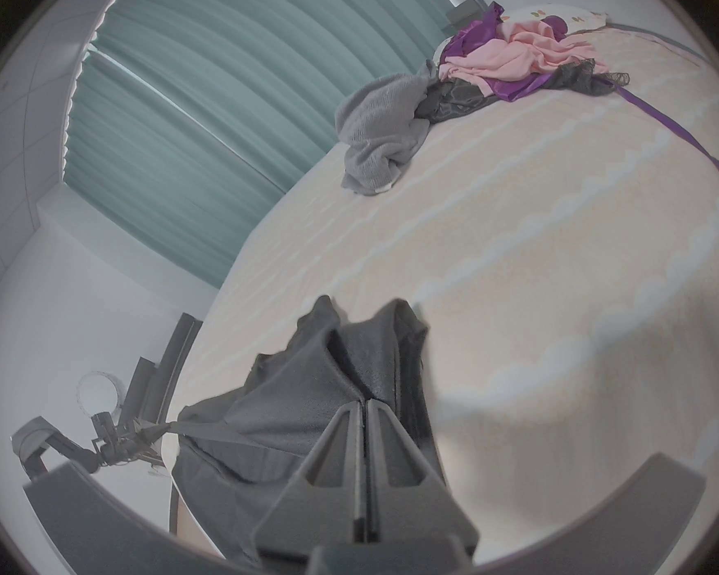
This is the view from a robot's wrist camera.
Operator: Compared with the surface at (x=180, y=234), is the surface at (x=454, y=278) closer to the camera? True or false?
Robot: True
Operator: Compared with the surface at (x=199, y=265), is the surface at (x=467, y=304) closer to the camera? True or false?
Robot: True
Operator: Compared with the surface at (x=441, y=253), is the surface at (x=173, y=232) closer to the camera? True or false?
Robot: False
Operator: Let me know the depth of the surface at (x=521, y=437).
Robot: 6.6 centimeters
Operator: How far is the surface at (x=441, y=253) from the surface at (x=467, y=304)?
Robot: 5.0 centimeters
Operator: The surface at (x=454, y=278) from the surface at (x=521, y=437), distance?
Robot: 9.9 centimeters
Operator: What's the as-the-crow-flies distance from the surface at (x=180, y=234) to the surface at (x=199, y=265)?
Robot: 45.5 centimeters
